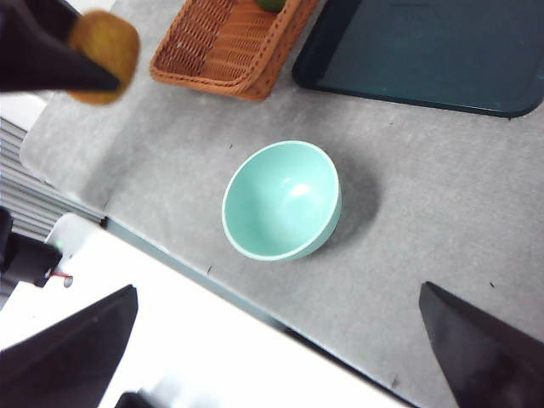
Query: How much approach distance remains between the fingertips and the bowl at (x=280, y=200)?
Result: 28 centimetres more.
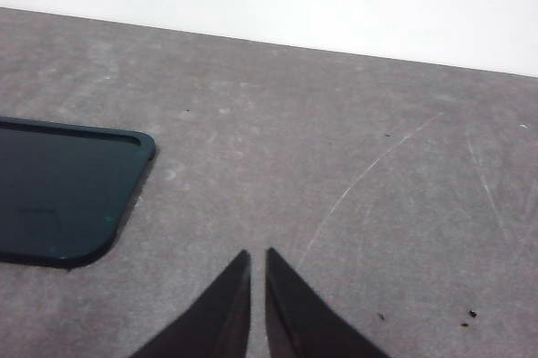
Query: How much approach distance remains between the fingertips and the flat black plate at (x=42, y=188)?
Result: 18 centimetres more.
